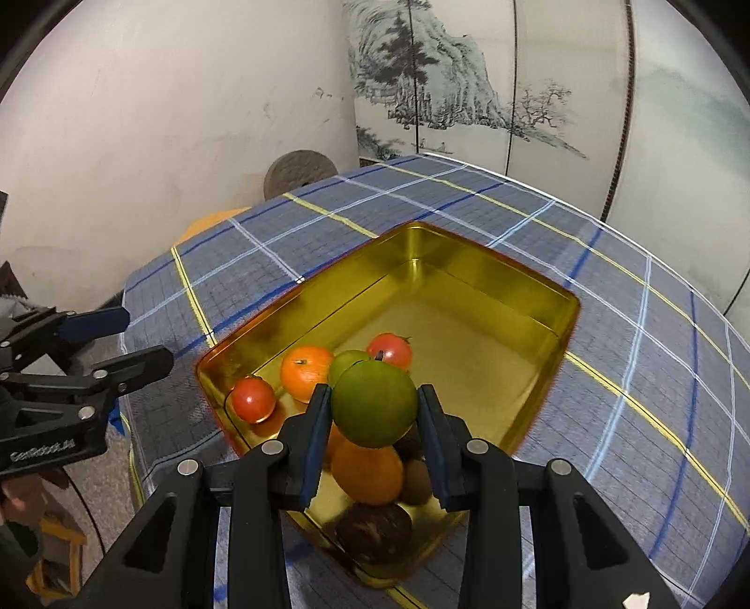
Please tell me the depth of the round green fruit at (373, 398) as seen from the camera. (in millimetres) about 100 mm
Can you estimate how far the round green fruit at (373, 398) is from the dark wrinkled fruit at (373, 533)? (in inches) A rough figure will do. about 3 in
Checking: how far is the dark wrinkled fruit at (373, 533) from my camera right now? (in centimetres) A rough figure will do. about 11 cm
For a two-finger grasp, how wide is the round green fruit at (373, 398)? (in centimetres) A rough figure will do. about 3 cm
